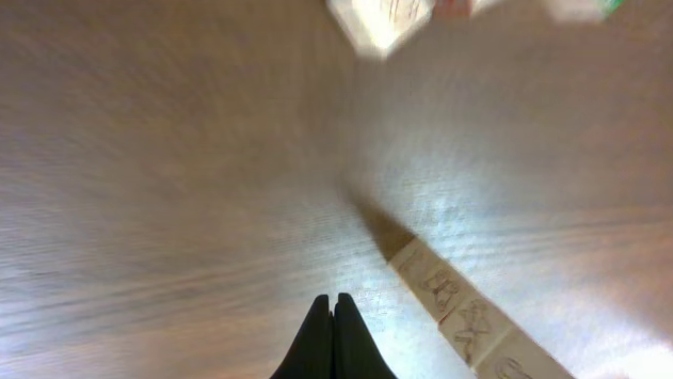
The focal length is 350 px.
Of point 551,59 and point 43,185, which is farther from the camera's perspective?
point 551,59

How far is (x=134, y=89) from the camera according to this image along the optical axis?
151mm

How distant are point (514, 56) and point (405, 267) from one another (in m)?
0.15

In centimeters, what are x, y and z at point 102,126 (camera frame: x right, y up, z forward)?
(-10.4, 2.8, 15.2)

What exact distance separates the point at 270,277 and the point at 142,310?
7.3 centimetres

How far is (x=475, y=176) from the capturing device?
24.1 centimetres

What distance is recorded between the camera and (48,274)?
16.8 cm

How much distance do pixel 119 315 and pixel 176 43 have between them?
0.485 ft

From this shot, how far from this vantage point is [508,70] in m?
0.22

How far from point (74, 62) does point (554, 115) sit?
0.928ft

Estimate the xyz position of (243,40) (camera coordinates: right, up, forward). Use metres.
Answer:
(-0.043, 0.069, 0.159)

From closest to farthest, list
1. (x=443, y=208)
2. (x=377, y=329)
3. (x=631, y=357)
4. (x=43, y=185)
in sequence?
(x=43, y=185) < (x=443, y=208) < (x=377, y=329) < (x=631, y=357)

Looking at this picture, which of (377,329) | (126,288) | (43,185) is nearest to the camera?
(43,185)

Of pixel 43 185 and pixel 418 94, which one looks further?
pixel 418 94

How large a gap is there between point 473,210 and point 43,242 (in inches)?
10.06

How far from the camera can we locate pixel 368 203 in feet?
0.71

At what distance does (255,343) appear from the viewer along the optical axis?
0.23m

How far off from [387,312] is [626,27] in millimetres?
262

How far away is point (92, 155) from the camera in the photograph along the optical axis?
155mm

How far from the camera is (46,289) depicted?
170mm

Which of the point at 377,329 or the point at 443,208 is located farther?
the point at 377,329

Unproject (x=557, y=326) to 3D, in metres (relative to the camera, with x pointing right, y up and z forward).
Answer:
(0.237, -0.147, 0.368)

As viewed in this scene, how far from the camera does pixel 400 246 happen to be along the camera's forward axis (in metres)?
0.24
